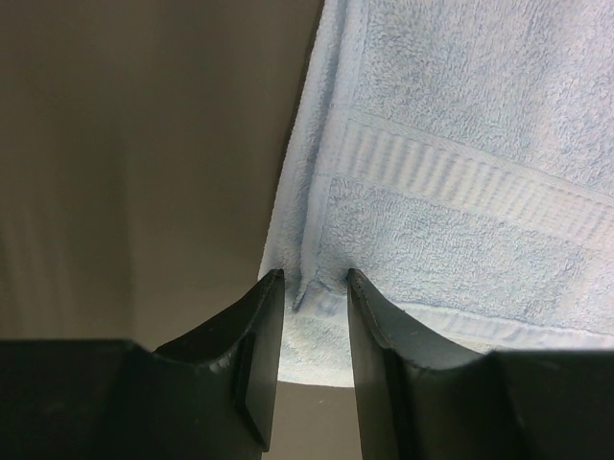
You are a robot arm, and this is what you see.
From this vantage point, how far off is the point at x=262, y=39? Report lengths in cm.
It's 11.6 centimetres away.

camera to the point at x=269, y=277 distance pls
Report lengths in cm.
It's roughly 13.2 centimetres from the lens.

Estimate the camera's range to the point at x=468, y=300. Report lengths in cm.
Around 17.6 centimetres.

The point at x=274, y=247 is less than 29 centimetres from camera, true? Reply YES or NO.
YES.

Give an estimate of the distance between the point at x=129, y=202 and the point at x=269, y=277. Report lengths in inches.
Close to 2.2 inches.

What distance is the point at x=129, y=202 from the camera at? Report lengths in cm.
13.1 centimetres from the camera.

